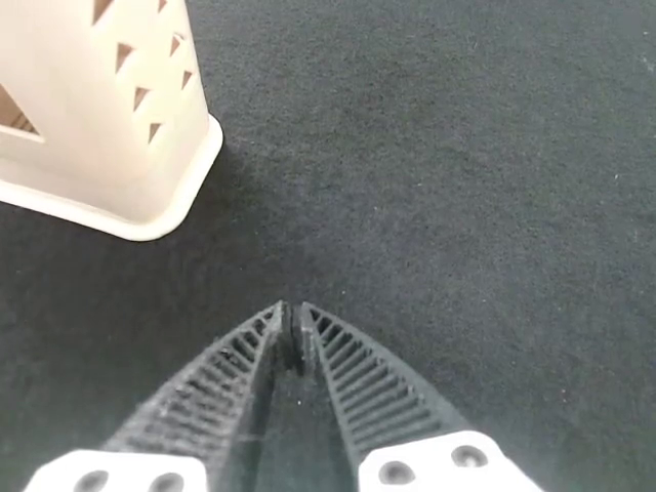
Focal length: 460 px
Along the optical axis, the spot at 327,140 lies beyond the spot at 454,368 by 1.7 inches.
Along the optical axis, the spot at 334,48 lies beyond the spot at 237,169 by 1.4 inches.
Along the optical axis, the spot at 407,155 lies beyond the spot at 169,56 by 2.1 inches.
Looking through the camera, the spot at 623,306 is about 7.1 inches away.
